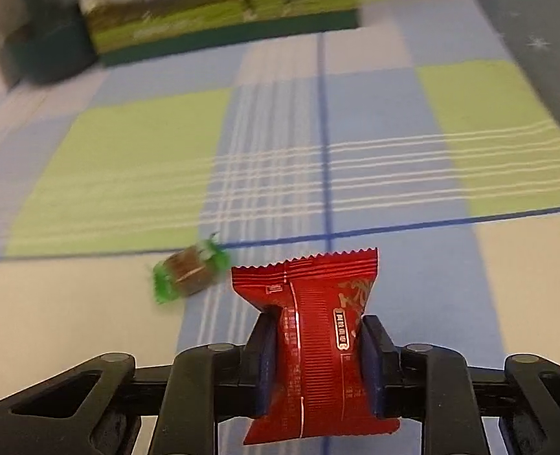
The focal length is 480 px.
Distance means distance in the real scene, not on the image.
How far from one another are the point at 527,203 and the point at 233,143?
7.61 inches

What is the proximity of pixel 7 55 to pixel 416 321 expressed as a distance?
519 mm

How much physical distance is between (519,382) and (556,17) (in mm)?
691

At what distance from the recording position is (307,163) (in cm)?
29.8

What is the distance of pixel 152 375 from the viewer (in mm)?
91

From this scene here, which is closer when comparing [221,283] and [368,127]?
[221,283]

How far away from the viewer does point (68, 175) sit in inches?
13.49

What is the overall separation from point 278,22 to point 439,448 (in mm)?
439

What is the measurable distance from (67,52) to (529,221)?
18.44 inches

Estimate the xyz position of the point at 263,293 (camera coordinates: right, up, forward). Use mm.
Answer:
(-5, -20, 143)

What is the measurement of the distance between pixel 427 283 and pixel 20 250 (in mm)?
255

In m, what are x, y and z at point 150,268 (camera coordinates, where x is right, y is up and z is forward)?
(-0.071, -0.023, 0.261)

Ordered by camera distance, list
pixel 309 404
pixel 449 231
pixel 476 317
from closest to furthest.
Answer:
pixel 309 404 < pixel 476 317 < pixel 449 231

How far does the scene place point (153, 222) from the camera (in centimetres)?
28.6

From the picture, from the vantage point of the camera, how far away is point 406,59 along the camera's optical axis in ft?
1.227

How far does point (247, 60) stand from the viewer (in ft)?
1.381

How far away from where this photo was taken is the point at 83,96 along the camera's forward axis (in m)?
0.440

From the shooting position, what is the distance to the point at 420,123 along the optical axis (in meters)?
0.306

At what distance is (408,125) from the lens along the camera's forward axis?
30.7 centimetres

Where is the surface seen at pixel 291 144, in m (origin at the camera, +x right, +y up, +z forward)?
(0.007, 0.055, 0.316)

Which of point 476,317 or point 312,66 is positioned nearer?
point 476,317

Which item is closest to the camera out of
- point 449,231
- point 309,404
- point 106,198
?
point 309,404

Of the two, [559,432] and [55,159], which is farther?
[55,159]
